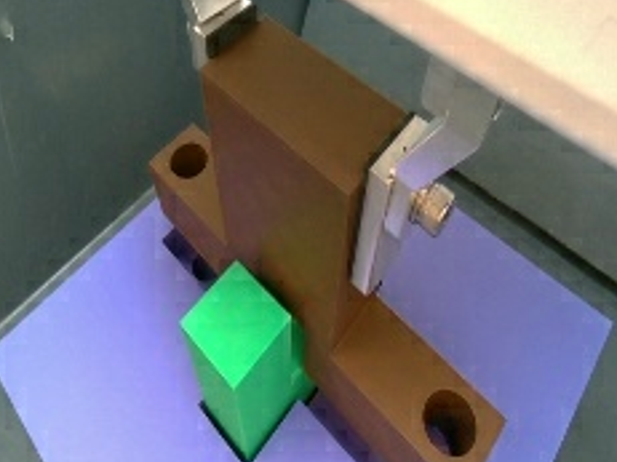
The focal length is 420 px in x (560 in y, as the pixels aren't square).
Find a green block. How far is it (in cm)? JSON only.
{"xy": [247, 351], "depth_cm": 14.9}
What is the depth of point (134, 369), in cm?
20.8
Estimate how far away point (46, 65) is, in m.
0.262
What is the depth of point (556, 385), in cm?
19.6
